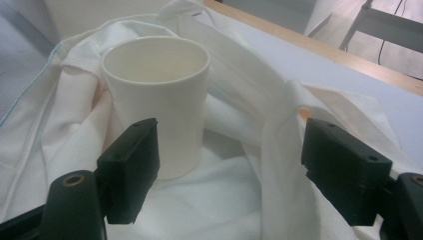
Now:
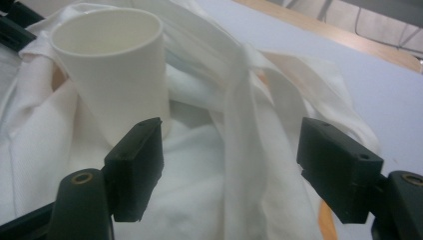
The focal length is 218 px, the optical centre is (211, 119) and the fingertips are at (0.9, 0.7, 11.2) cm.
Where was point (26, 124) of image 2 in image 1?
[62, 141]
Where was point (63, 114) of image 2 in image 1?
[99, 133]
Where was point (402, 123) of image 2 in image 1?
out of view
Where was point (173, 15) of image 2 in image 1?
[216, 46]
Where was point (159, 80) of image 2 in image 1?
[198, 110]
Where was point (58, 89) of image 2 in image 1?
[96, 108]
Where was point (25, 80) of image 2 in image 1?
[67, 95]
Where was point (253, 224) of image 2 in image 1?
out of view
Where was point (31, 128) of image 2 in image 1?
[67, 145]
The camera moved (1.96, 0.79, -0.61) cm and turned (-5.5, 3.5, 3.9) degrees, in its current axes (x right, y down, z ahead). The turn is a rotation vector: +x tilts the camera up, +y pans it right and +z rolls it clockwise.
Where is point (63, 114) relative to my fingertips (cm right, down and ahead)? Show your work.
Same point in image 1: (99, 133)
Lens distortion: small
Corrected for the turn = (99, 133) rotated by (5.5, -3.5, -3.9) degrees = (83, 120)
Parallax in x = 83 − 63 = 20 px
Pixels from centre = 83 − 211 = -128 px
Depth = (focal length × move right − pixels from centre × move ahead) / parallax = (218 × 1.96 − (-128) × (-0.61)) / 20 = (427.28 − 78.08) / 20 = 349.2 / 20 = 17.5 cm
Right of the camera = (x − centre x) × depth / focal length = (63 − 211) × 17.5 / 218 = -11.9 cm
Down from the camera = (y − centre y) × depth / focal length = (114 − 119) × 17.5 / 218 = -0.4 cm
From the fingertips = (right, down, depth) − fingertips = (-11.9, -0.4, 17.5) − (0.9, 0.7, 11.2) = (-12.8, -1.1, 6.3) cm
Between the fingers? no
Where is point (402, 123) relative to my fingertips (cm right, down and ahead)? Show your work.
Same point in image 1: out of view, so can't triangulate
Estimated depth ≈ 25.9 cm
Right of the camera ≈ 23.0 cm
Down from the camera ≈ 0.5 cm
From the fingertips = (right, down, depth) − fingertips = (23.0, 0.5, 25.9) − (0.9, 0.7, 11.2) = (22.1, -0.2, 14.7) cm
Between the fingers? no
